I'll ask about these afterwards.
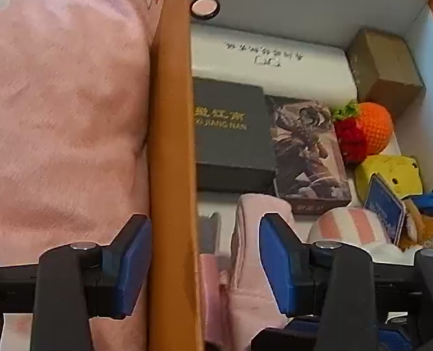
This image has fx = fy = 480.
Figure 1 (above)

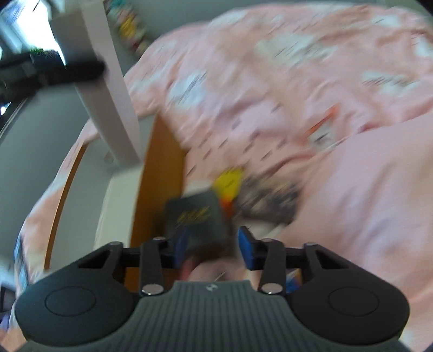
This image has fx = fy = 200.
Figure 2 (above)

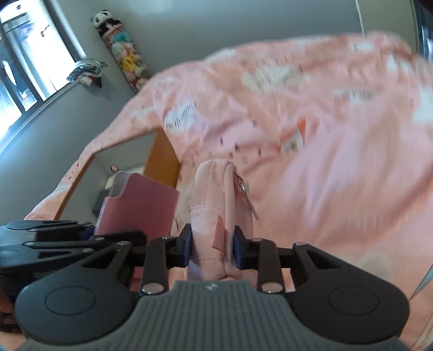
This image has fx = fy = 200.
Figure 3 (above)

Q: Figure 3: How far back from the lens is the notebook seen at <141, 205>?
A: The camera is 18.5 centimeters from the notebook seen at <141, 205>.
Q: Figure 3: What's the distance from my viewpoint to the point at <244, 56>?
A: The camera is 90.9 centimeters from the point at <244, 56>.
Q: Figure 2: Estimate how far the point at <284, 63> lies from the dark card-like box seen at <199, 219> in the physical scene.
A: About 45.9 centimeters, straight-line.
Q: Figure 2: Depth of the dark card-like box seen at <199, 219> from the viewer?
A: 21.1 centimeters from the camera.
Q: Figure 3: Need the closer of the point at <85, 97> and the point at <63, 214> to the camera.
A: The point at <63, 214> sits closer.
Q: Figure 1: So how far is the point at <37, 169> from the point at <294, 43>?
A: I'd say 25.0 centimeters.
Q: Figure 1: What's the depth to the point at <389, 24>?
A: Close to 37.9 centimeters.
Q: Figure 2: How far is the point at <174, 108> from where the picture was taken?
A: I'd estimate 53.9 centimeters.
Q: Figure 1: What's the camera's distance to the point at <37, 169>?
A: 21.7 centimeters from the camera.
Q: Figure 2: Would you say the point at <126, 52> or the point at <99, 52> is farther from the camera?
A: The point at <126, 52> is the more distant one.
